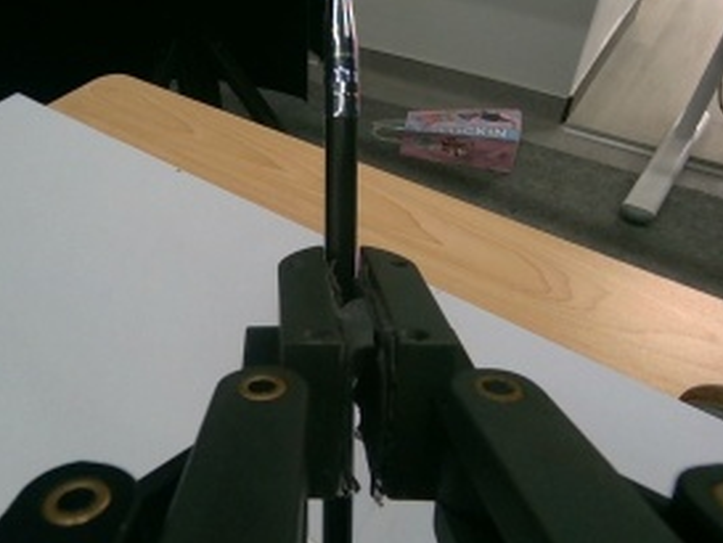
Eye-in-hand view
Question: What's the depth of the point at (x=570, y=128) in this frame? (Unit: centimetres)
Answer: 165.3 centimetres.

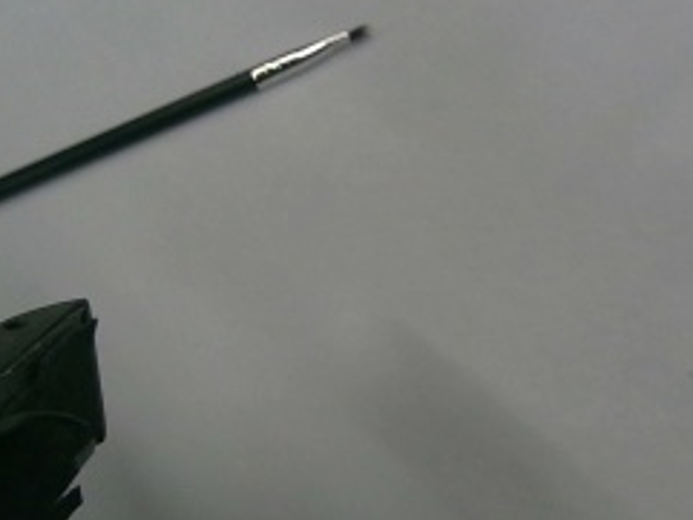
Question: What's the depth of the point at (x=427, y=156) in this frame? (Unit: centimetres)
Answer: 17.5 centimetres.

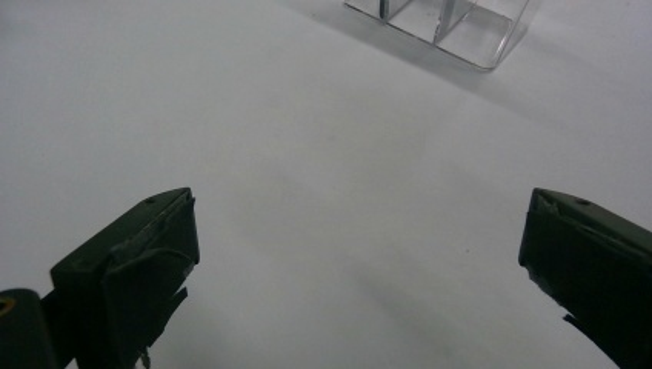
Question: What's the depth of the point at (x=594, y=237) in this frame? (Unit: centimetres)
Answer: 6.8 centimetres.

